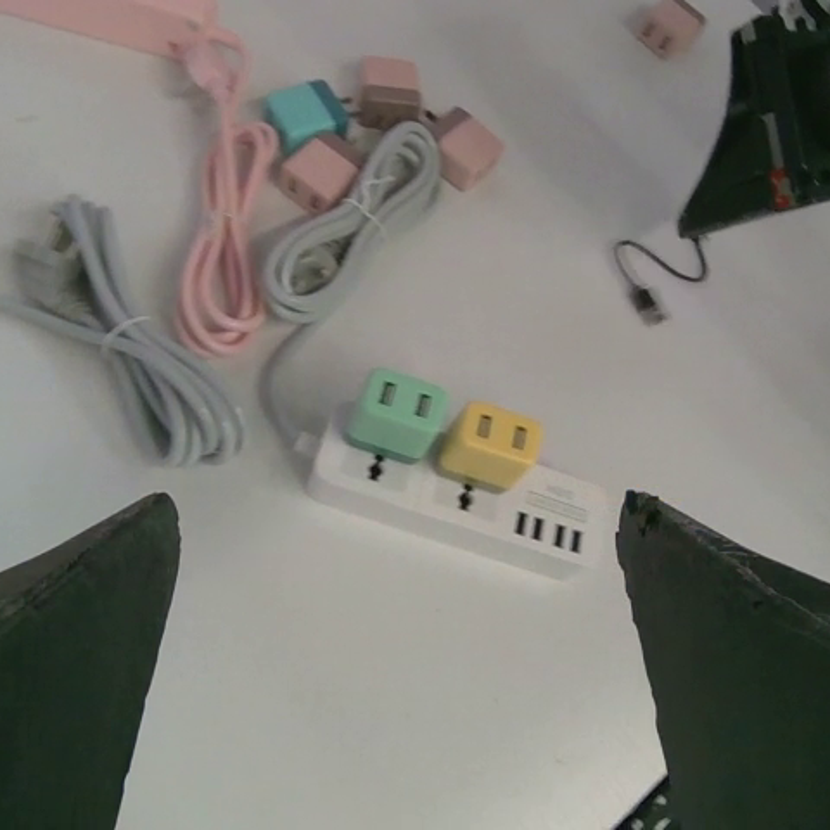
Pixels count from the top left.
Of the white power strip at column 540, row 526 or the green plug at column 398, row 415, which would a left-moving sweep hit last? Answer: The green plug
To get the white power strip out of the picture by the shortest sideways route, do I slide it left or right? Answer: Right
